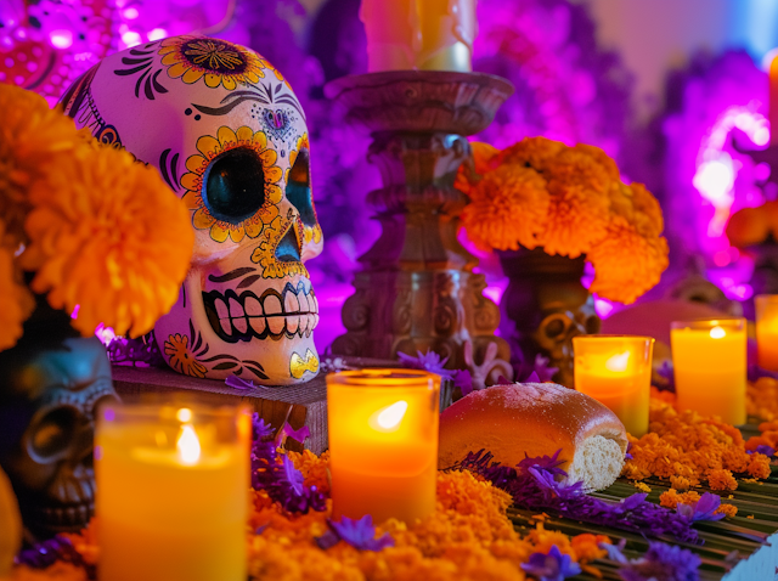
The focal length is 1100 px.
Please, the length of the white ceramic skull seen at (225, 197)? Tell me briefly. -> About 19.9 cm.
Please, the length of the carved wooden candlestick? Tell me briefly. -> About 18.8 cm.
Please, the length of the flower arrangement in urn seen at (559, 237)? Tell me briefly. -> About 16.9 cm.
Calculate the distance from the flower arrangement in urn seen at (559, 237) to the white ceramic skull seen at (225, 197). Tell me briefly. -> 23.4 cm or so.
